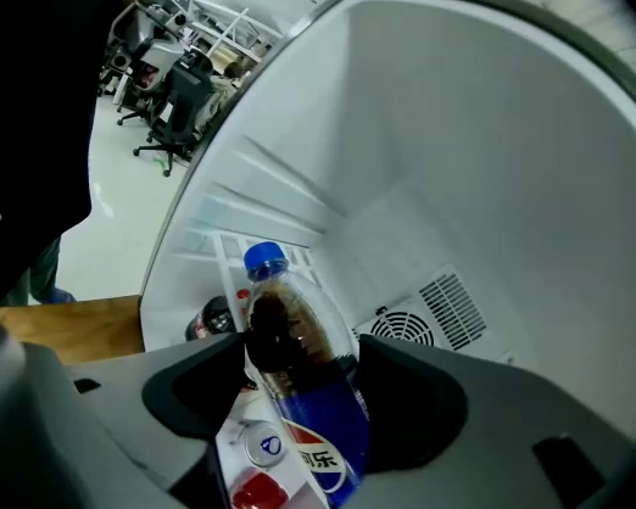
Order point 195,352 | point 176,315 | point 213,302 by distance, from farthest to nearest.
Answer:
1. point 176,315
2. point 213,302
3. point 195,352

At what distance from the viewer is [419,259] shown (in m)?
0.214

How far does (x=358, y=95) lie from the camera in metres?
0.113

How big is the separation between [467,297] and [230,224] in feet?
0.905

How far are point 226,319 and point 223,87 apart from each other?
1869 mm

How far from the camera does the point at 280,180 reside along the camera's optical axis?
157 millimetres

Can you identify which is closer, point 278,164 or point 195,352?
point 195,352

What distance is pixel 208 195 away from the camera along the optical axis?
13.3 centimetres

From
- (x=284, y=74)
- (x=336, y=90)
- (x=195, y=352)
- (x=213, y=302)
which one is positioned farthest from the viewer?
(x=213, y=302)

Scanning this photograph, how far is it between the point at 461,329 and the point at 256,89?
0.301m

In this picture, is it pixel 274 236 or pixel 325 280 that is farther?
pixel 325 280

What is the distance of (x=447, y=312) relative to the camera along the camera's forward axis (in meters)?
0.194

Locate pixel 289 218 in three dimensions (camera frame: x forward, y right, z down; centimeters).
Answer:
(20.8, -3.3, -4.2)

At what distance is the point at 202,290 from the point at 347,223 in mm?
231

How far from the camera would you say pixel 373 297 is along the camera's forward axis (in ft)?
0.786

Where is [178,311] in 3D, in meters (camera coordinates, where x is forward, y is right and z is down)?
(0.245, -0.223, 0.095)

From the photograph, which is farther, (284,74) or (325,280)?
(325,280)

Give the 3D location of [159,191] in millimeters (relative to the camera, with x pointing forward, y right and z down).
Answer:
(1224, -1384, -539)

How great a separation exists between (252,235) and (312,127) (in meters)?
0.129

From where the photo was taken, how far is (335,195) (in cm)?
20.8

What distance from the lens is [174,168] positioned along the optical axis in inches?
57.48

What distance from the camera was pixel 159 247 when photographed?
15.8 centimetres

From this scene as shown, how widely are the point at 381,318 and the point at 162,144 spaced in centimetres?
217.6
